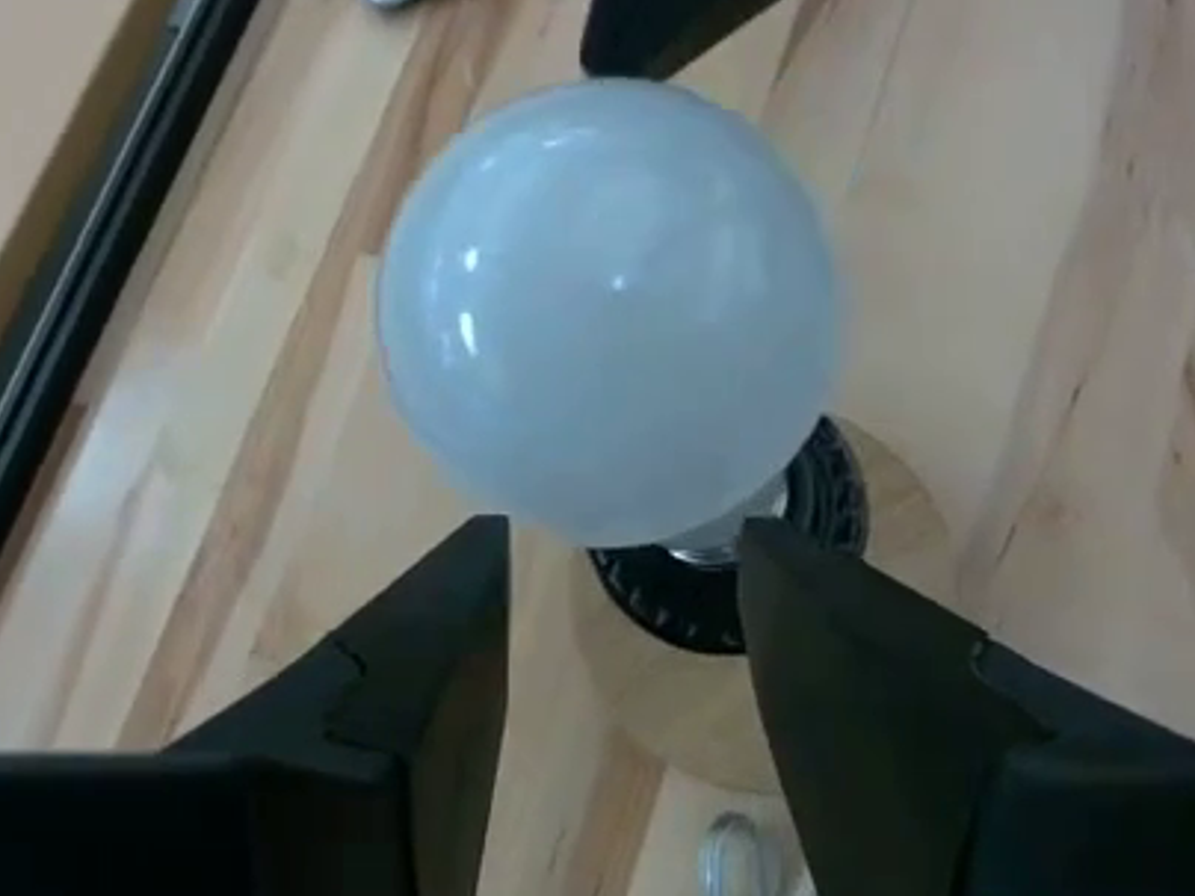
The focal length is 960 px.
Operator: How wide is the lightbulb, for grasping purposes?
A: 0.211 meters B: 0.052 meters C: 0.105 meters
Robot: B: 0.052 meters
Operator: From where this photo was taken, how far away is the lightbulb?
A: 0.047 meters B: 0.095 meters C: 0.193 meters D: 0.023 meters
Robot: B: 0.095 meters
